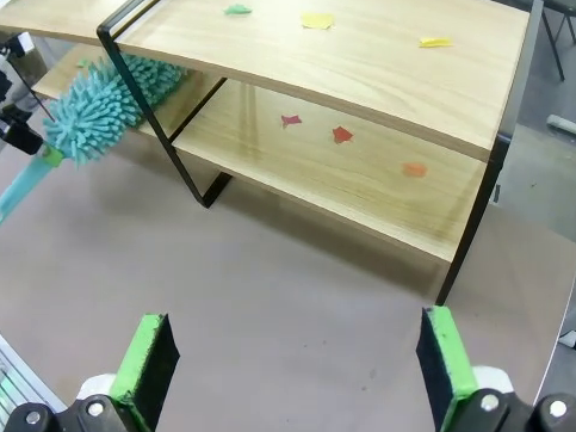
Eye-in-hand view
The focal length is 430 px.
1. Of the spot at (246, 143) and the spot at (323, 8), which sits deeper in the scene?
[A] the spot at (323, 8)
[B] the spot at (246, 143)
B
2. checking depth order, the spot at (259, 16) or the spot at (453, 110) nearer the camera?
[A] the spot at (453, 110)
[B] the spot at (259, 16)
A
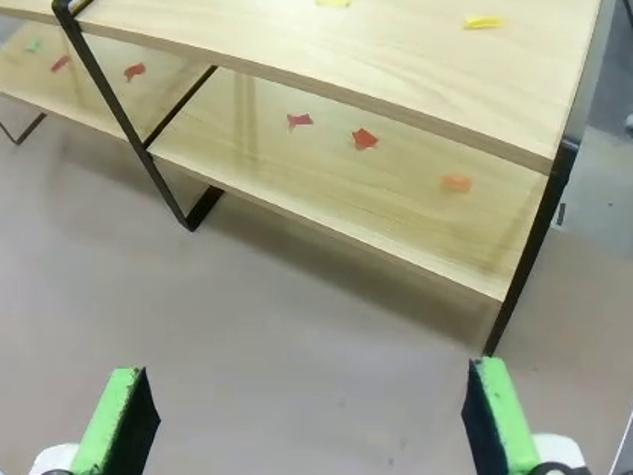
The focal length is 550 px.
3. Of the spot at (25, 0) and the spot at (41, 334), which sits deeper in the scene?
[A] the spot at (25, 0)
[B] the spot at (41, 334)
B
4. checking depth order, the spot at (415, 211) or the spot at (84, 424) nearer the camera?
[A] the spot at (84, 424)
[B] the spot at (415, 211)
B
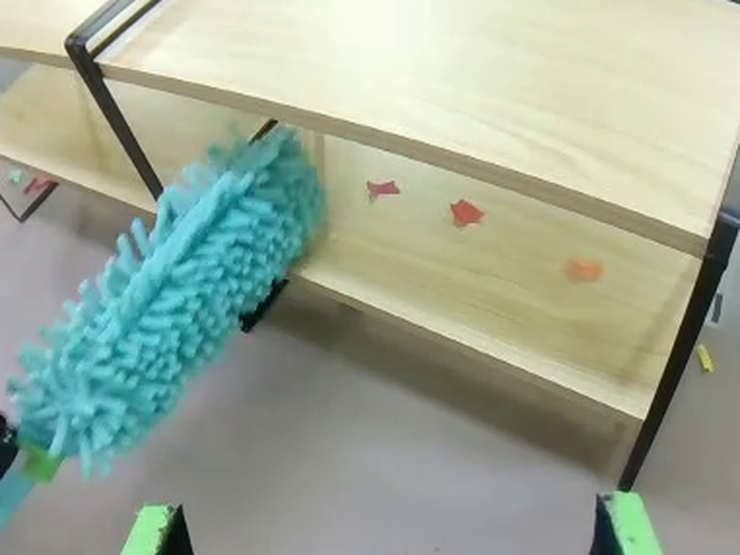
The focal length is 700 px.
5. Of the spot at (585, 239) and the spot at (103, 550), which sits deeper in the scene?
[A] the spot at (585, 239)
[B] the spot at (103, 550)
B
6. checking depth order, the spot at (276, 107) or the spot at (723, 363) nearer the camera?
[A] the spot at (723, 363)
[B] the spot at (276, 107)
B
